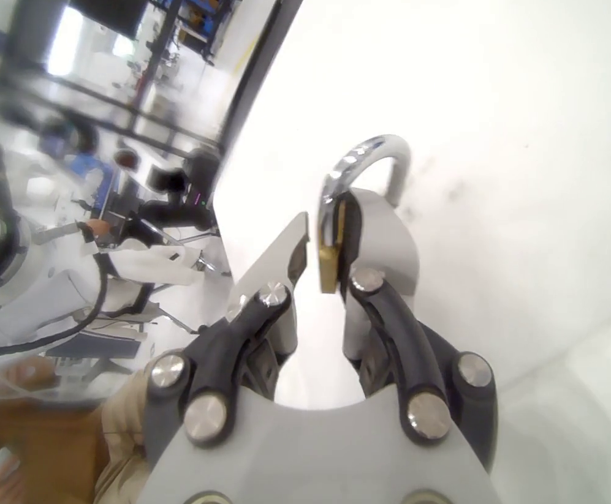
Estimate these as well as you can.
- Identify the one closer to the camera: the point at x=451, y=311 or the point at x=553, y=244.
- the point at x=553, y=244
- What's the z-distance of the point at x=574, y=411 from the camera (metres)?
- approximately 0.089 meters
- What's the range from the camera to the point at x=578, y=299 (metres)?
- approximately 0.092 meters
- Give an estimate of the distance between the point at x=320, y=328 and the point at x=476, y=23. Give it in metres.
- approximately 0.203 meters
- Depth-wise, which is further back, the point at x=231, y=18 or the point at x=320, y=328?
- the point at x=231, y=18
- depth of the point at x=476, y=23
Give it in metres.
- approximately 0.137 meters
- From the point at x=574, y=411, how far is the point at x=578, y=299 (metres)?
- approximately 0.036 meters
